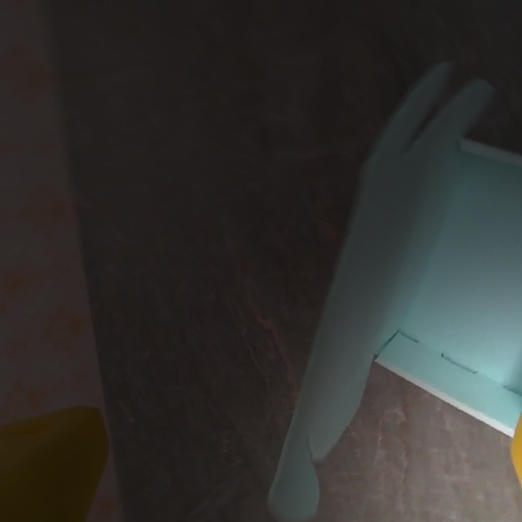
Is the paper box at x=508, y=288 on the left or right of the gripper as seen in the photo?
Right.
